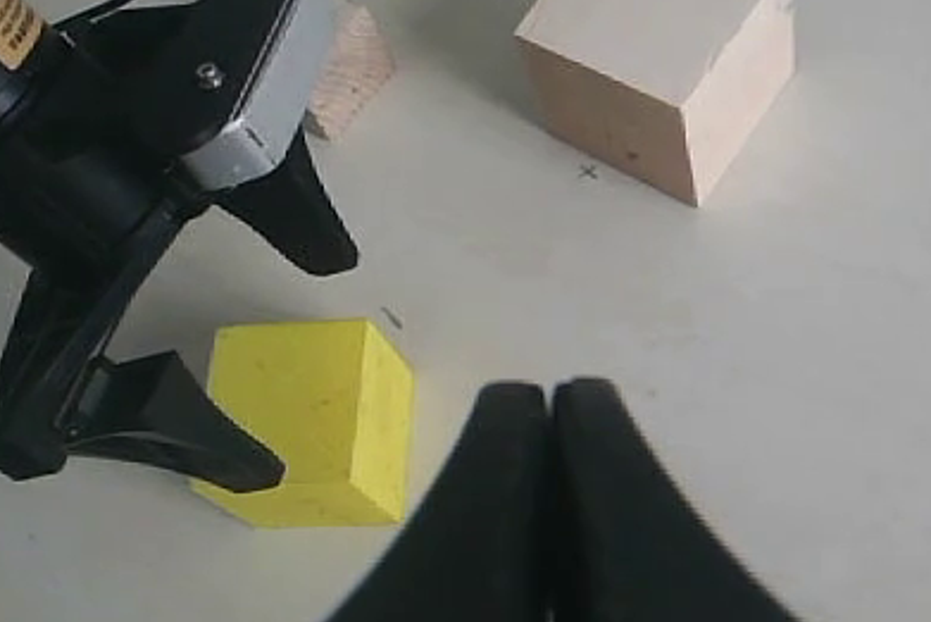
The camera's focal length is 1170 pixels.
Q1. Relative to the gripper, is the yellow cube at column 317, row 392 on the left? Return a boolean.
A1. true

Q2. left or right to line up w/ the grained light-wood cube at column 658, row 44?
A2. right

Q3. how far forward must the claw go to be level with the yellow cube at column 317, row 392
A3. 262 millimeters

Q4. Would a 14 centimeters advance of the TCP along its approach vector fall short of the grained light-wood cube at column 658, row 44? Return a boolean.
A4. true

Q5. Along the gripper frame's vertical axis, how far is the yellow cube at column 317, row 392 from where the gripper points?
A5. down by 156 millimeters

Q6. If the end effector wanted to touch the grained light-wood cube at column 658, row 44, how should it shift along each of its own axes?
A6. right by 50 millimeters, down by 47 millimeters and forward by 331 millimeters

